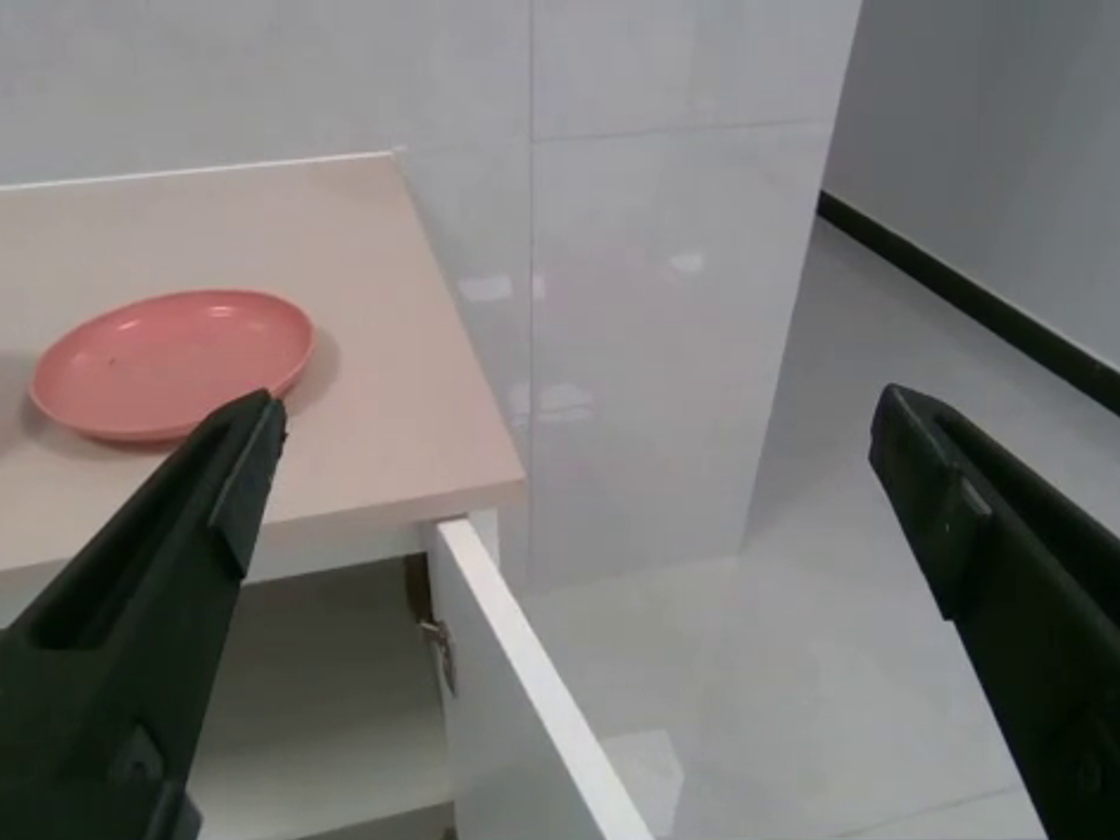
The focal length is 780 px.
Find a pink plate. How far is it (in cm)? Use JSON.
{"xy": [167, 360], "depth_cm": 50.4}
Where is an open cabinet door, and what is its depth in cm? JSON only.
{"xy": [519, 691], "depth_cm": 35.6}
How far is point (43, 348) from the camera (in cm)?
50.8
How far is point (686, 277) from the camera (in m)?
1.101
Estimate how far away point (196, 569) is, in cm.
9.3
